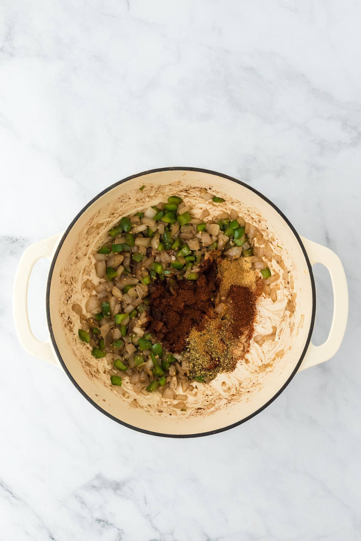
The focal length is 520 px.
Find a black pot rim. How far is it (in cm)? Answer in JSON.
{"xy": [221, 175], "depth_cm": 48.2}
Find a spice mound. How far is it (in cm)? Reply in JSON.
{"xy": [208, 315], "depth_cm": 56.8}
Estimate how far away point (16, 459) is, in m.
0.601
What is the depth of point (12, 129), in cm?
59.2
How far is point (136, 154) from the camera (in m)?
0.587
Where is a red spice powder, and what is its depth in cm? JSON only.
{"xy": [180, 307], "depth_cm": 56.0}
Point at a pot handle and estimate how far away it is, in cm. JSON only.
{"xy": [338, 304], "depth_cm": 51.0}
